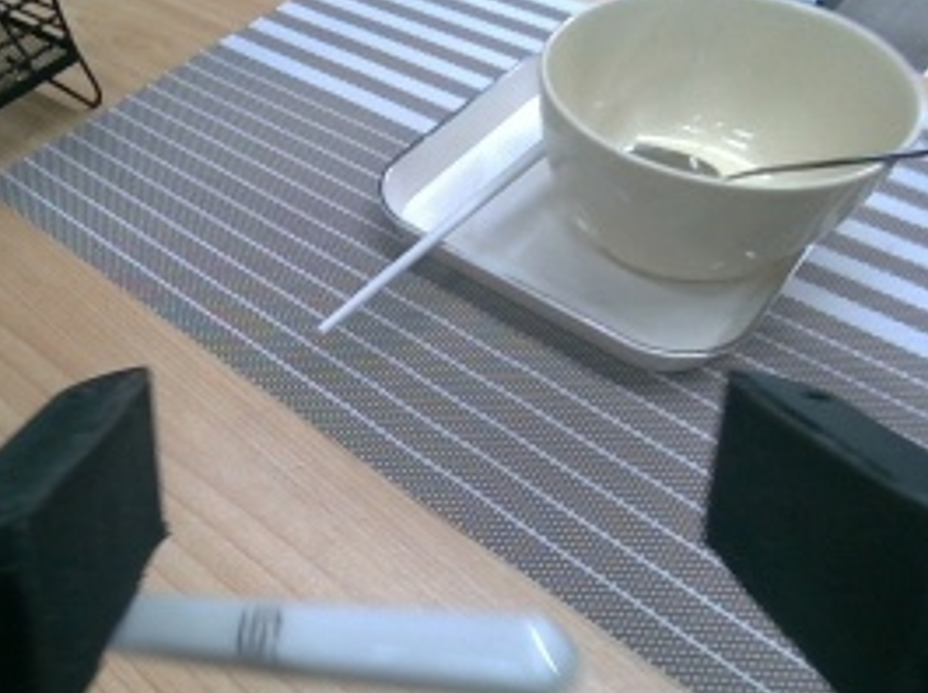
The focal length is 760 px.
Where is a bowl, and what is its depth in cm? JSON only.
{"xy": [737, 78], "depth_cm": 29.5}
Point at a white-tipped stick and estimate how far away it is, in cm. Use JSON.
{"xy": [376, 285], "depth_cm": 26.2}
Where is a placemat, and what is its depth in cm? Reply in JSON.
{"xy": [204, 190], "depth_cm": 33.7}
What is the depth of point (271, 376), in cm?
27.1
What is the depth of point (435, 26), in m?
0.414
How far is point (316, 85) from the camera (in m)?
0.383
